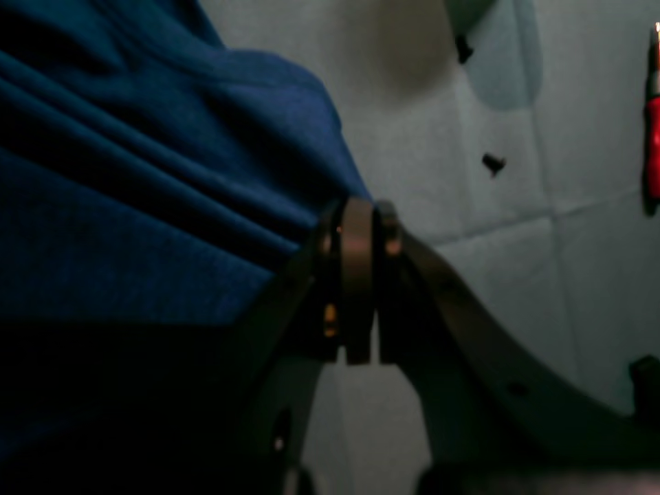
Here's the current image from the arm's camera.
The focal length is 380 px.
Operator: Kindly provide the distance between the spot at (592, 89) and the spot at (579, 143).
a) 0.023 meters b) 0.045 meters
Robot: b)
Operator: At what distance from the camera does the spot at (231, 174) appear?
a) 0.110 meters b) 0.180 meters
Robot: b)
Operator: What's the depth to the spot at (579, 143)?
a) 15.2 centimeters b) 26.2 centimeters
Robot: b)
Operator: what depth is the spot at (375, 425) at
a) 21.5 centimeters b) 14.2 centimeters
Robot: a)
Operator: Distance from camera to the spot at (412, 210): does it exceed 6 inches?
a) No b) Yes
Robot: b)
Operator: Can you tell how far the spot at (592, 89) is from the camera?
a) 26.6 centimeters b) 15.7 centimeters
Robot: a)
